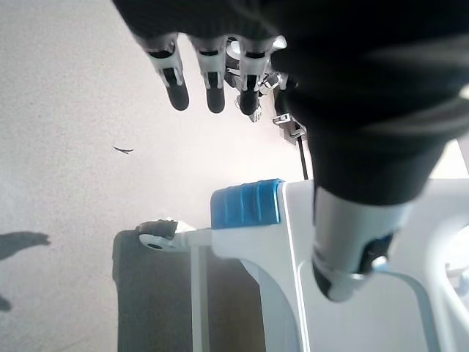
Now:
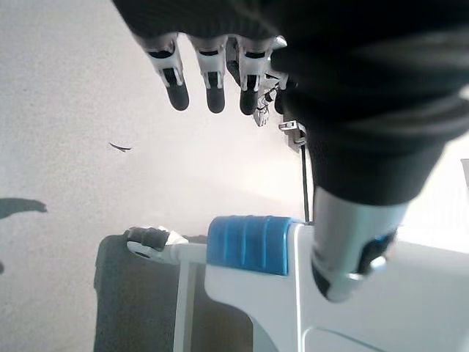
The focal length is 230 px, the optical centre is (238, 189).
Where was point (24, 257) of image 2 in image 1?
[47, 254]
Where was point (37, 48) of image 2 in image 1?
[39, 65]
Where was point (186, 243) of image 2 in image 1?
[194, 230]
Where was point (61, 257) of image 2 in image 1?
[80, 253]
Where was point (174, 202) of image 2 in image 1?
[179, 197]
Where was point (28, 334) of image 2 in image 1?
[56, 325]
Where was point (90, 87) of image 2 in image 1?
[90, 96]
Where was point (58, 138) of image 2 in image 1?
[67, 145]
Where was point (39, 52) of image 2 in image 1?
[41, 68]
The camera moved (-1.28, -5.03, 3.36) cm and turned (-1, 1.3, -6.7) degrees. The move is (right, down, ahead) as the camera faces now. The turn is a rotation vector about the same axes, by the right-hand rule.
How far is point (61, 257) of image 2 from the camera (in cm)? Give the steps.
Same point in image 1: (80, 253)
Lens distortion: small
With the camera's turn undone = (80, 253) rotated by (1, -1.3, 6.7) degrees = (67, 230)
Disparity in y = 230 - 257 = -27 px
Pixels from centre = 230 - 189 = 41 px
Depth = (focal length · move down - pixels from centre · move ahead) / disparity = (230 · (-5.03) - 41 · 3.36) / (-27) = (-1156.9 - 137.76) / (-27) = -1294.66 / (-27) = 48.0 cm
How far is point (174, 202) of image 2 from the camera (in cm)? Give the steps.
Same point in image 1: (179, 197)
Lens distortion: small
With the camera's turn undone = (179, 197) rotated by (1, -1.3, 6.7) degrees = (173, 186)
Disparity in y = 186 - 202 = -16 px
Pixels from centre = 186 - 189 = -3 px
Depth = (focal length · move down - pixels from centre · move ahead) / disparity = (230 · (-5.03) - (-3) · 3.36) / (-16) = (-1156.9 - (-10.08)) / (-16) = -1146.82 / (-16) = 71.7 cm
